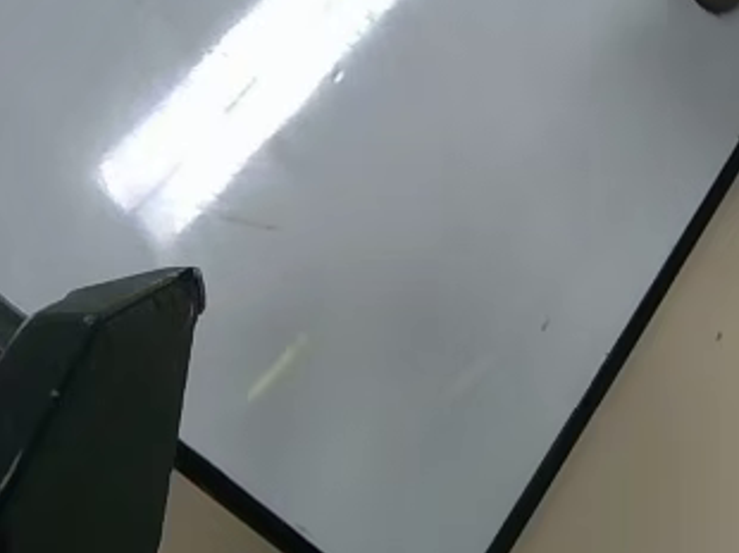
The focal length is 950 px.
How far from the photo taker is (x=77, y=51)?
0.663ft

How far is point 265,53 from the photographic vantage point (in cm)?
21.5

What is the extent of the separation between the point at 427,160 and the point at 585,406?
68 millimetres

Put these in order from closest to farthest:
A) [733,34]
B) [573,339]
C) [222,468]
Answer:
[222,468], [573,339], [733,34]

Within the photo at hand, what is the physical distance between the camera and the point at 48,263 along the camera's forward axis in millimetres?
192

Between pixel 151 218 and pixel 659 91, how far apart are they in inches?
5.37

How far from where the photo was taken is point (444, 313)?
215mm

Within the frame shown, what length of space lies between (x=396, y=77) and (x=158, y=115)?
0.06 m

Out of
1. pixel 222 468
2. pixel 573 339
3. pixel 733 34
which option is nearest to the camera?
pixel 222 468

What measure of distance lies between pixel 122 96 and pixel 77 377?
142 mm

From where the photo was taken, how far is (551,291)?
224 millimetres

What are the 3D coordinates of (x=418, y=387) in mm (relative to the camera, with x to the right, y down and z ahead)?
(11, 24, 209)

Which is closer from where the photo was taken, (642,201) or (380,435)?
(380,435)

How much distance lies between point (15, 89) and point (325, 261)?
0.241 ft

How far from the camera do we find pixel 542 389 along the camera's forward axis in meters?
0.22

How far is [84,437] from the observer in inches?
2.86

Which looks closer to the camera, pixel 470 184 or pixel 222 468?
pixel 222 468

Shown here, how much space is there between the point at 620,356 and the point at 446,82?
0.08 m

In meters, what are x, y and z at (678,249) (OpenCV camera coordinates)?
(0.079, -0.007, 0.235)

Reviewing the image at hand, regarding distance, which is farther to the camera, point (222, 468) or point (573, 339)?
point (573, 339)

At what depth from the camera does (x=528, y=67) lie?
235mm

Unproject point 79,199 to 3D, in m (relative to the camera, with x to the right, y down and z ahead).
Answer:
(-0.059, -0.016, 0.196)

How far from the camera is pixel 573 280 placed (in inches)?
8.90
